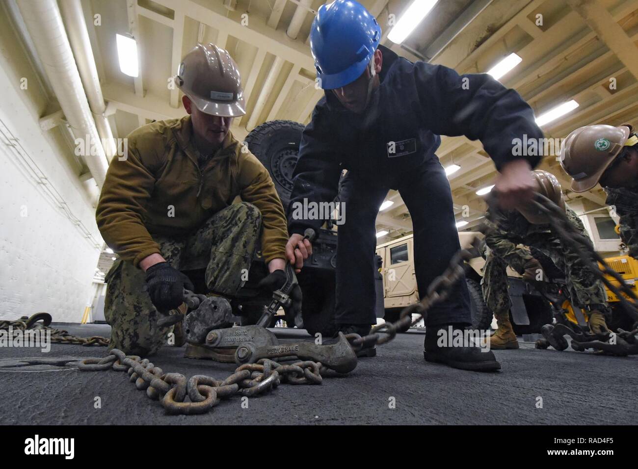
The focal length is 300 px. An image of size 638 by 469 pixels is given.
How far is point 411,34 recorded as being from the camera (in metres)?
4.20

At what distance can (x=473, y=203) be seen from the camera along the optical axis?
952cm

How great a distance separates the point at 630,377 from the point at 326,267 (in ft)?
5.31

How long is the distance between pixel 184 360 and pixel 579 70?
641 centimetres

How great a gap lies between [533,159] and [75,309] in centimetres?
869

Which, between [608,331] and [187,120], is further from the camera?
[608,331]

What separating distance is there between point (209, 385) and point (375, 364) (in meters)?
0.76

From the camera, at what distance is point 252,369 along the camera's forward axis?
0.78m

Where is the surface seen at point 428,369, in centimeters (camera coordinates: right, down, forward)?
(41, 50, 113)

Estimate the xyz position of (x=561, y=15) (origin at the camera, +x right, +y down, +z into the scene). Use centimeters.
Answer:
(321, -290, 403)

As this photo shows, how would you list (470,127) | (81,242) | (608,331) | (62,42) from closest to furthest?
(470,127) → (608,331) → (62,42) → (81,242)

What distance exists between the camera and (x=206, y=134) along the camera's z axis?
4.73 feet

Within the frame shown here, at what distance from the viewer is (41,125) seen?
432 cm

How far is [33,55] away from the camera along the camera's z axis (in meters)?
3.77

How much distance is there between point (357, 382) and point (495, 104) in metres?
1.01

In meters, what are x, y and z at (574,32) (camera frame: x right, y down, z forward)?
(3.54, -2.80, 4.21)

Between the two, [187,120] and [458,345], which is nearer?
[458,345]

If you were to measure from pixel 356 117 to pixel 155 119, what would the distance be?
5.98 m

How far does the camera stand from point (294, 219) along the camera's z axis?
1377 mm

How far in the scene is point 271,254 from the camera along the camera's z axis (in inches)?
53.2

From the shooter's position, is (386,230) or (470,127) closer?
(470,127)

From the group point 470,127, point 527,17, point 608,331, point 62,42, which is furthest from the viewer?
point 527,17
